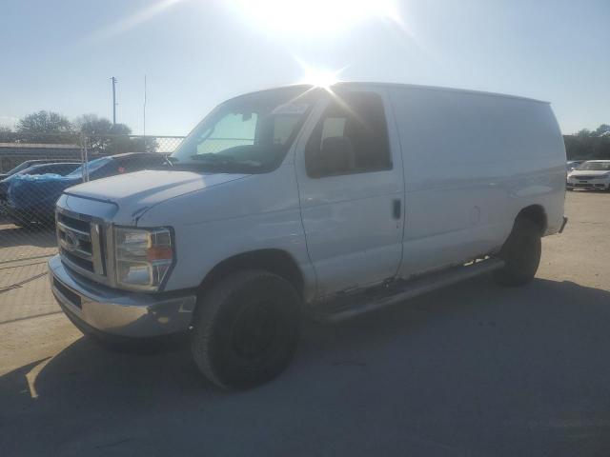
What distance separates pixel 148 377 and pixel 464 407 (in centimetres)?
232

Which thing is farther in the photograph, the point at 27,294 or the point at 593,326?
the point at 27,294

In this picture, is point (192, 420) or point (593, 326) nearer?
point (192, 420)

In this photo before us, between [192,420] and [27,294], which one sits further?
[27,294]

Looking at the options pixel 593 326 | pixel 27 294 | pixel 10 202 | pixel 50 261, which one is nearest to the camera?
pixel 50 261

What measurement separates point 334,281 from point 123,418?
1.77 meters

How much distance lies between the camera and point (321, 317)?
3713mm

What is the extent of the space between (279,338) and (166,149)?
609 cm

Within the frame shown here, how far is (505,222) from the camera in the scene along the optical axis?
5387 mm

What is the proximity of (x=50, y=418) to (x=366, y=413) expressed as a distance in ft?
6.77

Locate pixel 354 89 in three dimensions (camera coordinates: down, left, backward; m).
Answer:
(-1.16, -0.41, -3.98)

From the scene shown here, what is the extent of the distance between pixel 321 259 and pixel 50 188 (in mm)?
8537

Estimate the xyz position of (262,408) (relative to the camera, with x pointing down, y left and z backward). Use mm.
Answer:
(1218, 286, -3225)

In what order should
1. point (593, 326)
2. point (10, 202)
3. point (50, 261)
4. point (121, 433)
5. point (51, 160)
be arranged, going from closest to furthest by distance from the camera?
point (121, 433), point (50, 261), point (593, 326), point (10, 202), point (51, 160)

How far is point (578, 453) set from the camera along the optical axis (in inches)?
107

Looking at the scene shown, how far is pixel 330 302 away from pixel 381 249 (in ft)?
2.04

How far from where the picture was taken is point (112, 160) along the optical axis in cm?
1116

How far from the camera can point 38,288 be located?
234 inches

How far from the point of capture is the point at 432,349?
13.7 feet

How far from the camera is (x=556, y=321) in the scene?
15.9 ft

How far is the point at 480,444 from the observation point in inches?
111

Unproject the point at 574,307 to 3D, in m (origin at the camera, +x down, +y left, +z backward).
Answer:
(0.87, -2.94, -5.23)

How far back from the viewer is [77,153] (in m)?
23.5
